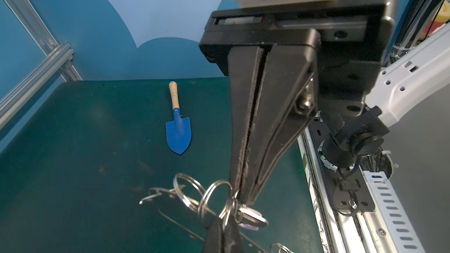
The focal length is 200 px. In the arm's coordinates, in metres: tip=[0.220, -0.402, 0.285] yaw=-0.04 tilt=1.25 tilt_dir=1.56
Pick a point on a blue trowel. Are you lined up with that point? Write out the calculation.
Blue trowel: pixel (178, 131)
Where the gripper would land, going straight down: below the image
Gap right in the image ≈ -0.115 m
Gap up in the image ≈ 0.276 m
Image right, in the arm's axes = (cos(yaw), sin(yaw)) = (cos(-0.04), sin(-0.04)) = (0.999, -0.040)
Image up, in the arm's axes = (-sin(yaw), cos(yaw)) = (0.040, 0.999)
Move = gap right × image right + gap up × image up = -0.115 × (0.999, -0.040) + 0.276 × (0.040, 0.999) = (-0.104, 0.280) m
Goal = tip + move = (0.220, -0.402) + (-0.104, 0.280) = (0.116, -0.122) m
Distance to move = √((-0.104)² + 0.280²) = 0.299 m
Lined up (within 0.02 m)? 0.299 ≥ 0.02, so no
